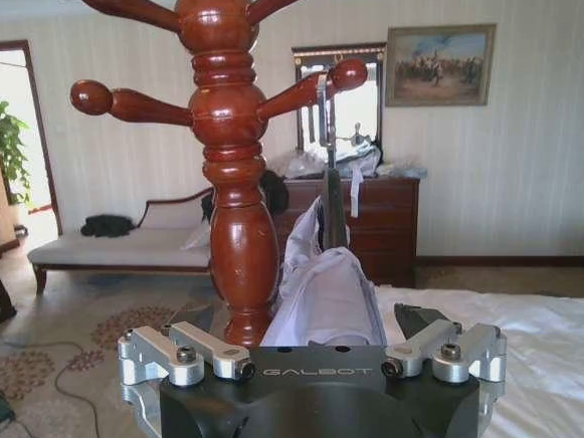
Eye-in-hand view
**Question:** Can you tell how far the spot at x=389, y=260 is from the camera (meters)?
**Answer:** Approximately 3.17 m

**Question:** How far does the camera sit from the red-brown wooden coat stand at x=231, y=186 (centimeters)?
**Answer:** Approximately 43 cm

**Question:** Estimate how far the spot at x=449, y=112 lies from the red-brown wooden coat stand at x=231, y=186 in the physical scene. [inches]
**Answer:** Approximately 130 in

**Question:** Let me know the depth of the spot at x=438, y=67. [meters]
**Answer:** Approximately 3.23 m

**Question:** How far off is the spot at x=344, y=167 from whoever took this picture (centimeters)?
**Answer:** Approximately 302 cm

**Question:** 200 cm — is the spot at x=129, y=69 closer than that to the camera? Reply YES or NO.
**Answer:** NO

